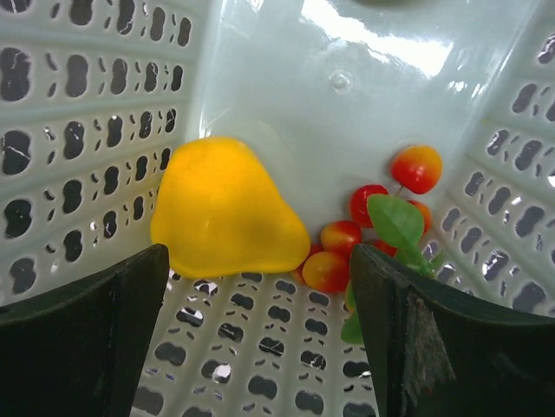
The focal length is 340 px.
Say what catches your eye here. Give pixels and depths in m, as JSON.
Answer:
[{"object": "yellow pear", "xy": [225, 208], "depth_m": 0.160}]

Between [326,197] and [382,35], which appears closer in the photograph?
[382,35]

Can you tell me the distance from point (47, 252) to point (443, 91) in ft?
0.637

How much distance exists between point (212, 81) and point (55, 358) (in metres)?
0.159

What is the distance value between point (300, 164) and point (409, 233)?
0.077 m

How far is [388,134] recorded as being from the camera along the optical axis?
0.190 m

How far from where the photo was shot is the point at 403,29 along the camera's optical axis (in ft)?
0.556

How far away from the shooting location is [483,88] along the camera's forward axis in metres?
0.175

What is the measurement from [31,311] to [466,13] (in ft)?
0.680

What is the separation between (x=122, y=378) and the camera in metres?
0.101

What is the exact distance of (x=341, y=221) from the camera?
201mm

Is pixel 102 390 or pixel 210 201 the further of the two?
pixel 210 201

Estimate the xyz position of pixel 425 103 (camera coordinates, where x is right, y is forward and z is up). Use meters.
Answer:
(0.079, 0.182, 0.058)

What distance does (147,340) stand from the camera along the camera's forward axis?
123mm

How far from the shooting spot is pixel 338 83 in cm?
18.3

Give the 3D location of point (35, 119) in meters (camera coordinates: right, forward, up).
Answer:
(-0.070, 0.097, 0.027)

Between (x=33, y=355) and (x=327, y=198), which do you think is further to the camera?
(x=327, y=198)

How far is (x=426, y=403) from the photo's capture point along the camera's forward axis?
8.3cm
